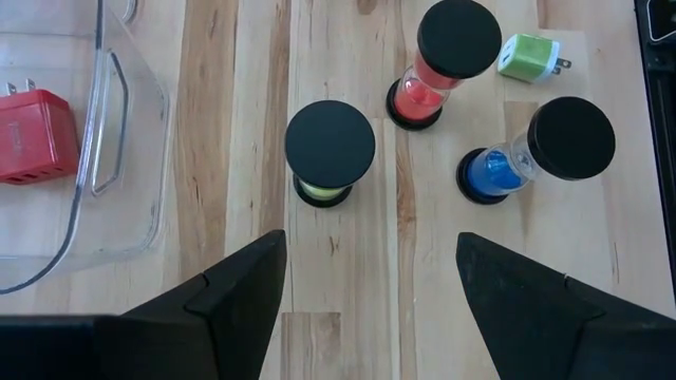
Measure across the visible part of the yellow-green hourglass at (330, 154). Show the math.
Actual size ≈ 4.4 cm
Edge pixels: (286, 154), (374, 154)
Apparent size = 374 - 286 = 88 px
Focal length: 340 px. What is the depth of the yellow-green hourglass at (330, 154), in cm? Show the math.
Distance from the camera = focal length × actual size / apparent size = 340 × 4.4 / 88 = 17.0 cm
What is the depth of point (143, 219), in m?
0.257
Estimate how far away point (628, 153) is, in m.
0.292
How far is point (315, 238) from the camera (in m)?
0.264
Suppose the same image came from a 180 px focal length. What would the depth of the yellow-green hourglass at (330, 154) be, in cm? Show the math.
Distance from the camera = focal length × actual size / apparent size = 180 × 4.4 / 88 = 9.0 cm
